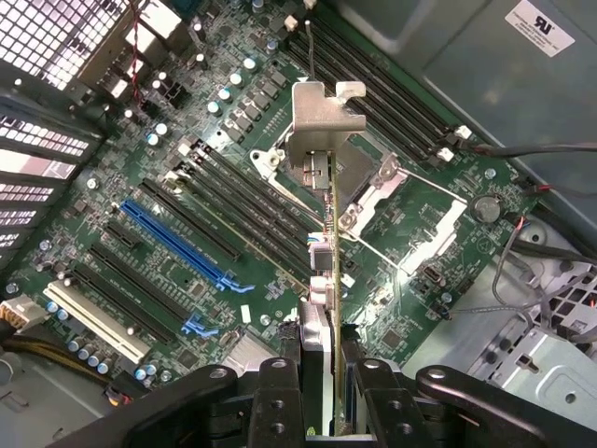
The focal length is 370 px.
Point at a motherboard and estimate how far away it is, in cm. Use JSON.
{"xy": [169, 265], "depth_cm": 27.7}
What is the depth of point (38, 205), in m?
0.26
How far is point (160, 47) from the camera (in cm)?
25.4
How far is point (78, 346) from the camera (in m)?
0.27
